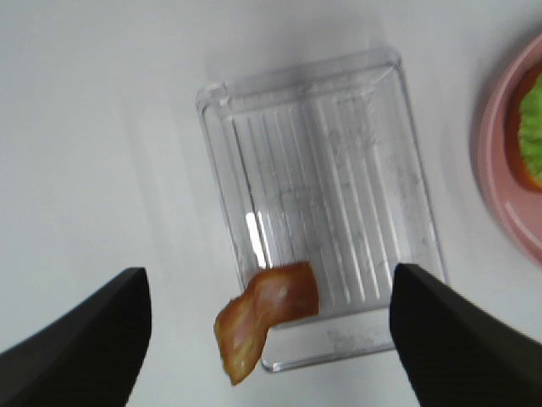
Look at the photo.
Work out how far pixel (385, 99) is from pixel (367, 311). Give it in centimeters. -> My estimate is 16.1 cm.
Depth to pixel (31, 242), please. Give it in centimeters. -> 31.9 cm, roughly.
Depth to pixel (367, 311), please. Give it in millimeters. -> Estimated at 321 mm.
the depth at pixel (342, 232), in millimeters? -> Somewhere near 317 mm.
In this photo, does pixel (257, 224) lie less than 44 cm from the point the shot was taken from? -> yes
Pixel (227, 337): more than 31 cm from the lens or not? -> no
